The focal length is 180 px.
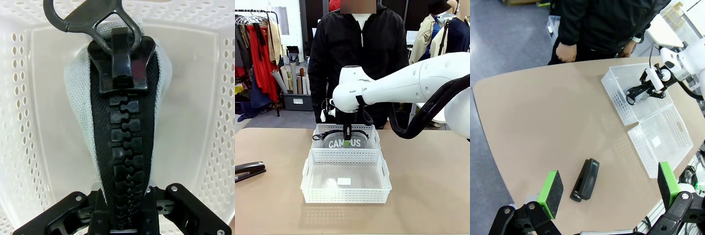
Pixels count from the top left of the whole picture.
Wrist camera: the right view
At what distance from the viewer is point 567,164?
18.33 inches

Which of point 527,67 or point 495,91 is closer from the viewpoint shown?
point 495,91

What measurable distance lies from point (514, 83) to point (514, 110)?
0.282ft

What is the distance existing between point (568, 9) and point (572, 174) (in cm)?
56.7

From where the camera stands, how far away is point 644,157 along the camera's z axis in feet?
1.915

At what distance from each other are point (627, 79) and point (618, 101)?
0.575 feet

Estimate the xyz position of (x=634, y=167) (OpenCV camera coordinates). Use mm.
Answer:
(159, 171, 575)

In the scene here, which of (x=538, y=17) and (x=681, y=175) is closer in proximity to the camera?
(x=681, y=175)

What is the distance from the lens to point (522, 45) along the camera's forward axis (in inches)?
63.59

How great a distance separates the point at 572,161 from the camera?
1.565 feet

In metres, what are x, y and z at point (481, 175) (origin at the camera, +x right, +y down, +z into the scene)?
(-0.745, 0.405, 1.045)

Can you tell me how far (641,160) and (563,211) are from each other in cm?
33.3

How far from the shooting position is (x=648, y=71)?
1.715 ft

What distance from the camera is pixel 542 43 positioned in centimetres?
174.3

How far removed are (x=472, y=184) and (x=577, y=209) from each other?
0.978 meters

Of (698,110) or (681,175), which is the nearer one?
(681,175)

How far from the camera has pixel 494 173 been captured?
43.29 inches

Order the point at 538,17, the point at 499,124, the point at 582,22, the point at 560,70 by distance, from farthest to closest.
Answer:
the point at 538,17 > the point at 582,22 > the point at 560,70 > the point at 499,124

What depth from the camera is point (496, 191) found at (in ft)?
3.471

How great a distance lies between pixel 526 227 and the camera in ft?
0.306

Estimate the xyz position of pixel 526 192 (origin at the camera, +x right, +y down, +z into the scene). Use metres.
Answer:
(-0.147, 0.180, 0.384)

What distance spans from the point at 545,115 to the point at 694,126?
0.869 m

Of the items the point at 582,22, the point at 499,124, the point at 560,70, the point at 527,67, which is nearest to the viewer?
the point at 499,124
